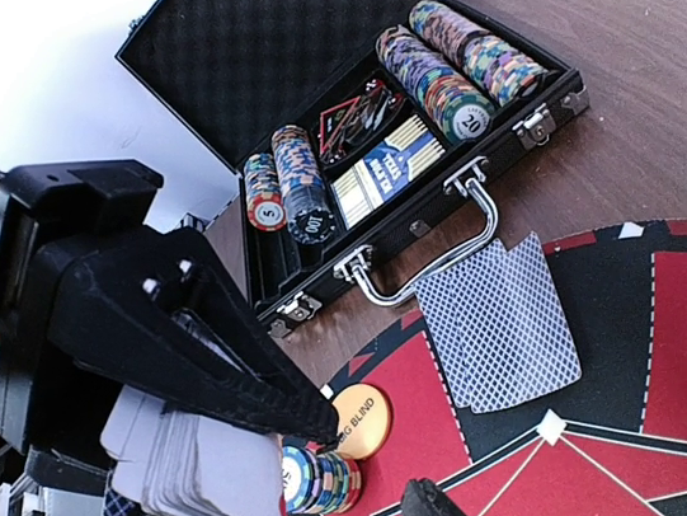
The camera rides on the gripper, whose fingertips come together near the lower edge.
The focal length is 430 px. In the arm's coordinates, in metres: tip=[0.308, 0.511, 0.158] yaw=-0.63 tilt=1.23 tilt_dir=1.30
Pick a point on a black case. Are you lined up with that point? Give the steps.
Black case: at (243, 52)
Going straight down, the gripper lands at: (293, 504)
Error right in the image ~ -0.083 m
Error up in the image ~ 0.427 m
Image right, in the arm's axes = (cos(yaw), sin(yaw)) = (cos(-0.63), sin(-0.63)) = (0.808, -0.589)
Image up, in the arm's axes = (-sin(yaw), cos(yaw)) = (0.589, 0.808)
Move = error right * image right + error up * image up = -0.083 * (0.808, -0.589) + 0.427 * (0.589, 0.808) = (0.184, 0.394) m
Goal = tip + move = (0.308, 0.511) + (0.184, 0.394) = (0.492, 0.905) m
Distance to move = sqrt(0.184**2 + 0.394**2) = 0.435 m
Lined up (within 0.02 m)? 0.435 >= 0.02, so no
